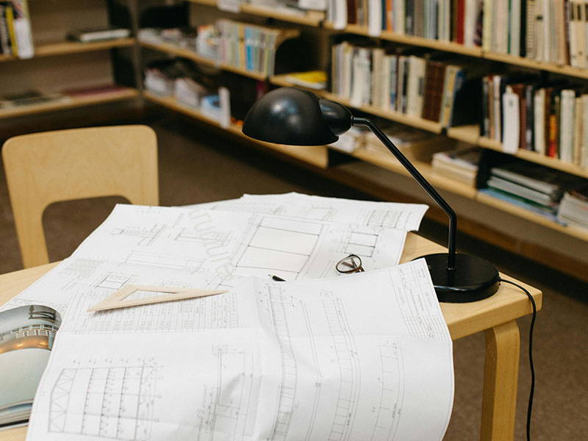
In this image, the depth of the black desk lamp is roughly 1.81 metres.
The nearer to the camera, of the white book at (x=567, y=125) and the architectural blueprint at (x=328, y=210), is the architectural blueprint.
Measured along its longest side, the larger of the wooden triangle ruler and the black desk lamp is the black desk lamp.
